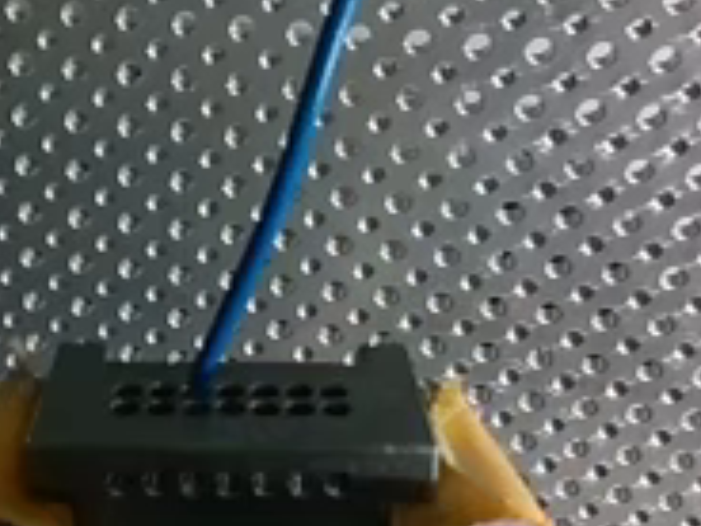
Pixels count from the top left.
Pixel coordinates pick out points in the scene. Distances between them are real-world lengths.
(1) Say how far the point at (238, 333) is from the point at (584, 489).
Solution: 155 mm
(2) i need the depth for the point at (523, 367)
Solution: 455 mm
(3) Q: distance between the point at (398, 329) and the point at (150, 1)?
Solution: 156 mm
(4) What's the camera's distance to the point at (584, 489)?
Solution: 481 mm
(5) From the viewpoint of this shot, is the point at (150, 1) under 220 mm away? (yes/no)
Solution: no
(6) Tell me the distance from the camera to the point at (398, 329).
Solution: 449 mm
(7) How far back from the lens is the point at (78, 264)?
Solution: 445 mm
